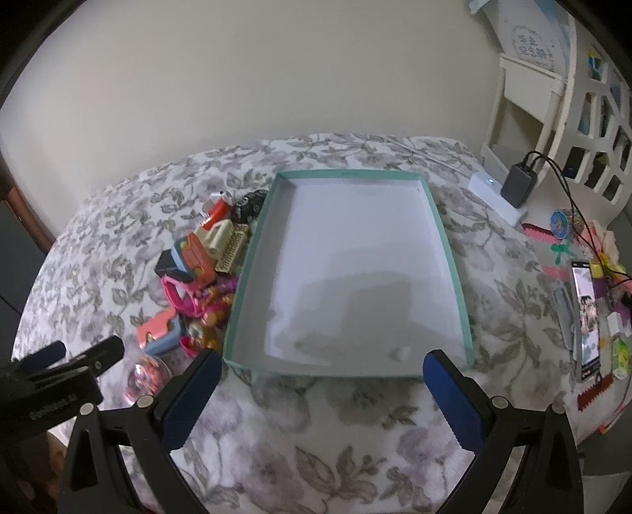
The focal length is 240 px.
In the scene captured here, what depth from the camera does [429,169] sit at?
39.1 cm

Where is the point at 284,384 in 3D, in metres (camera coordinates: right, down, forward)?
(-0.034, 0.102, 0.217)

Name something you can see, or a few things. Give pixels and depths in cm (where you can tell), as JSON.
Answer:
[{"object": "pink-and-blue case", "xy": [158, 330], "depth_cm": 23.6}, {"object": "teal-rimmed white tray", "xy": [248, 277], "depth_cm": 26.7}, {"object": "phone", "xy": [589, 316]}, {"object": "dark charger", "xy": [518, 184], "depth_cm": 26.3}]

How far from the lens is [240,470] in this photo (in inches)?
6.58

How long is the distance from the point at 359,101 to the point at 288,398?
564 mm

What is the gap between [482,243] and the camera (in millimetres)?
290

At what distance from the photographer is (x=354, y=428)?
7.42 inches

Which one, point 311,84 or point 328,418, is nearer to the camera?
point 328,418

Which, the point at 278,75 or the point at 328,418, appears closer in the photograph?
the point at 328,418

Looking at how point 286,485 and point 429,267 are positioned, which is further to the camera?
point 429,267

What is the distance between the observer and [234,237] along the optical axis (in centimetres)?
31.0

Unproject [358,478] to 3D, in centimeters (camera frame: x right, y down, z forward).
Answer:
(3.4, 17.6, 15.9)

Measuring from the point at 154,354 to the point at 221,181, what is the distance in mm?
328

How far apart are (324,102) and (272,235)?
1.179 ft

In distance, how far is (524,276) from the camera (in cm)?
25.4

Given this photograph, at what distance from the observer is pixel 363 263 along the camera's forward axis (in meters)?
0.283

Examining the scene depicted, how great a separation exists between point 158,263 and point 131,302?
3.14 inches

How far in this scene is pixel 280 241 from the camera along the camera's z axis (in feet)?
1.028
